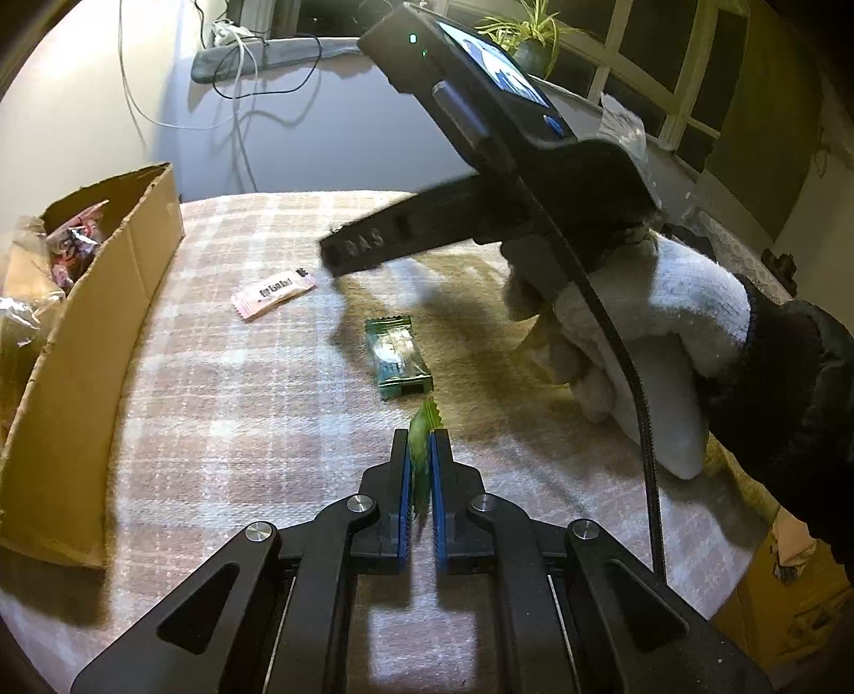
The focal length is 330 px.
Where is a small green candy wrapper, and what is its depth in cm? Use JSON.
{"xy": [422, 435], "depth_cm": 12.3}
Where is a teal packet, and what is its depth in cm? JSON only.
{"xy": [397, 357], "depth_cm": 15.4}
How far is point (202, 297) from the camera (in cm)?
16.2
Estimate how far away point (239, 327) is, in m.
0.15
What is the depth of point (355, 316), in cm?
17.3
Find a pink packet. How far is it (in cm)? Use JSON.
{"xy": [273, 291], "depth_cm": 17.0}
